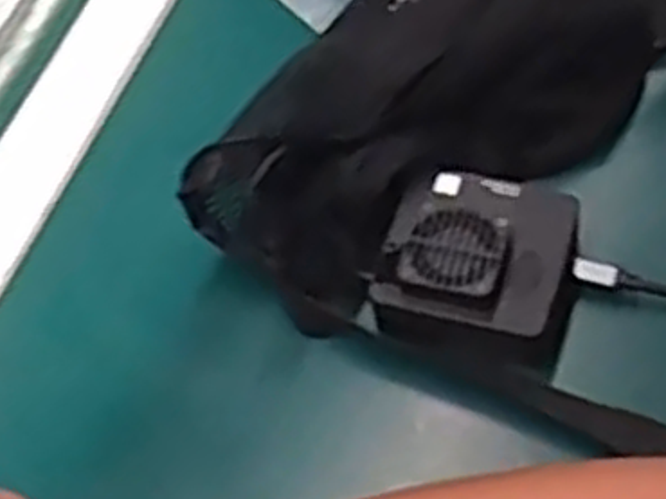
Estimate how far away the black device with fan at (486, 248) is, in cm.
53.5
